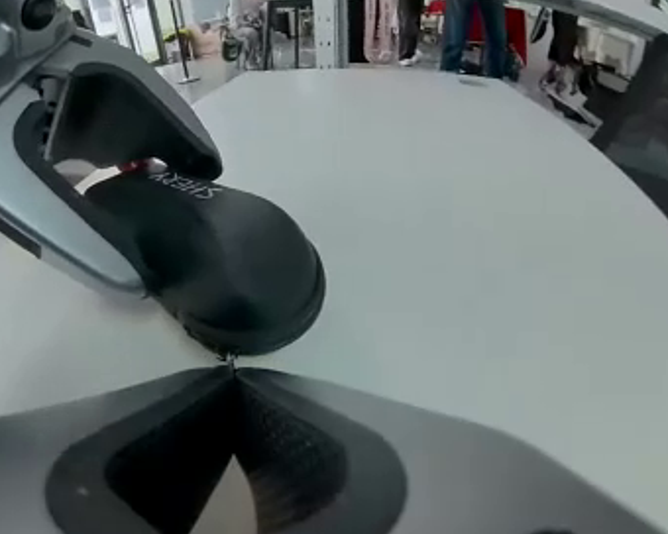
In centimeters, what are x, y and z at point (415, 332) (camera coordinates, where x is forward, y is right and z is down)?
(16.0, 4.3, 3.4)

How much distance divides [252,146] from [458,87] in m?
0.454

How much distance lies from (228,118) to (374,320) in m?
0.357

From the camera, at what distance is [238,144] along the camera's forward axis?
305 mm

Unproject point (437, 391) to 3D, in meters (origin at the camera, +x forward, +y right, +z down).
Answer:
(0.139, 0.049, 0.057)

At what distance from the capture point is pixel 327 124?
1.165 feet

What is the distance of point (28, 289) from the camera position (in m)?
0.135

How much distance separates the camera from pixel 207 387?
88 mm

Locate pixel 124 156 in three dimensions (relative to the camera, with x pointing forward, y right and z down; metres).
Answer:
(0.134, -0.120, -0.064)

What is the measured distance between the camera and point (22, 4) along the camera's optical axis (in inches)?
1.58

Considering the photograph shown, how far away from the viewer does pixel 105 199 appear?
0.380 ft

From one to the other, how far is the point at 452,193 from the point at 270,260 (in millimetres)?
193

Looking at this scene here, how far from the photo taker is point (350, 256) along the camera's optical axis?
0.639 ft

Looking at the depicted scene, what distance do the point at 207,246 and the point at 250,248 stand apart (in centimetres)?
1.8

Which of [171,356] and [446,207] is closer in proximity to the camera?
[171,356]

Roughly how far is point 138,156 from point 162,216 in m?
0.061

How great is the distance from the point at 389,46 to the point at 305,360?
2.614ft

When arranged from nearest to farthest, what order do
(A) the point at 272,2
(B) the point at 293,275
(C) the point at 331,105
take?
(B) the point at 293,275
(C) the point at 331,105
(A) the point at 272,2

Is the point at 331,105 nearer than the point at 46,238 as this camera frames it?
No

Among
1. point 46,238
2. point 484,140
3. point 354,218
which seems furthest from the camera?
point 484,140

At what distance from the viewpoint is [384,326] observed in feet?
0.528

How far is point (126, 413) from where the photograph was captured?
6.2cm
